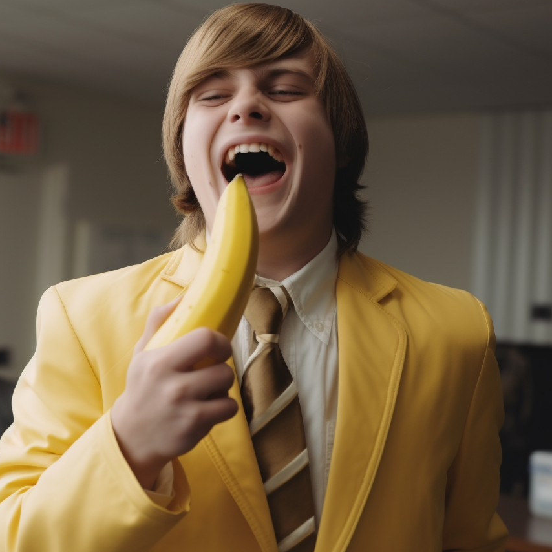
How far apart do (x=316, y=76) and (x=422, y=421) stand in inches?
19.6

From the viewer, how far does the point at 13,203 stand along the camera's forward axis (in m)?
5.08

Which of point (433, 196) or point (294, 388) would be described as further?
point (433, 196)

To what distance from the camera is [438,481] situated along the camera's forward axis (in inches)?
43.3

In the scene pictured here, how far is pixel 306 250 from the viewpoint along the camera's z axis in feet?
3.77

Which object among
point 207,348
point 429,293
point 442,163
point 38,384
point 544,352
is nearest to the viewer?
point 207,348

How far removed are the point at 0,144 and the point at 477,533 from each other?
4379 millimetres

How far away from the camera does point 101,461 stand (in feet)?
2.68

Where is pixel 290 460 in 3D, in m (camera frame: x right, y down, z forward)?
(0.02, 0.24, 1.02)

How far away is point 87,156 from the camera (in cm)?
538

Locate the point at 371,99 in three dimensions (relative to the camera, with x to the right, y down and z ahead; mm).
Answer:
(633, -1162, 5307)

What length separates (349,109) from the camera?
118 cm

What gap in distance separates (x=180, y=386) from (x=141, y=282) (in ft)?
1.21

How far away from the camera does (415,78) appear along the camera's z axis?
184 inches

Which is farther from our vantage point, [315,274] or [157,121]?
[157,121]

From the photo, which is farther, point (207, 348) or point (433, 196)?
point (433, 196)

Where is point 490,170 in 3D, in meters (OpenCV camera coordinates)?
(1.47, -0.72, 5.51)

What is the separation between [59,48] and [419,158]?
2713mm

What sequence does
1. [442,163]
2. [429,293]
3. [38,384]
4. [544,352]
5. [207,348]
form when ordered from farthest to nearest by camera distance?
[442,163] > [544,352] > [429,293] > [38,384] > [207,348]

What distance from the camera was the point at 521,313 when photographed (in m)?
5.43

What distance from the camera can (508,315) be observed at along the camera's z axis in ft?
18.0

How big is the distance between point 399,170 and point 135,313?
16.6 ft

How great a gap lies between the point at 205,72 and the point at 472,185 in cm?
478
